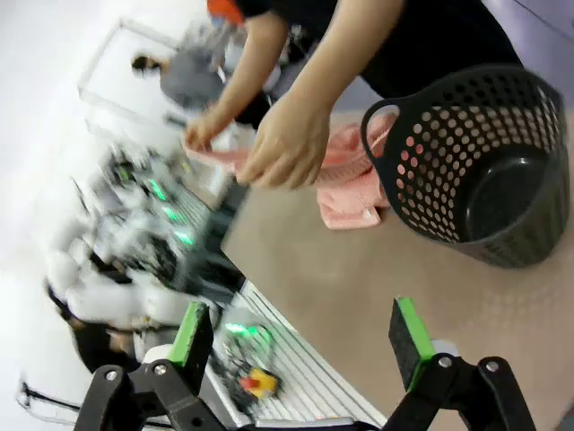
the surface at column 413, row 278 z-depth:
22 inches
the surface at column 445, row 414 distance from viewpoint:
16 inches
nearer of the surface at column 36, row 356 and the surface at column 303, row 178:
The surface at column 303, row 178
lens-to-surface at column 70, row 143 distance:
137 inches
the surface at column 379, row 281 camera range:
24 inches
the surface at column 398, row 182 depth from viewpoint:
16 inches
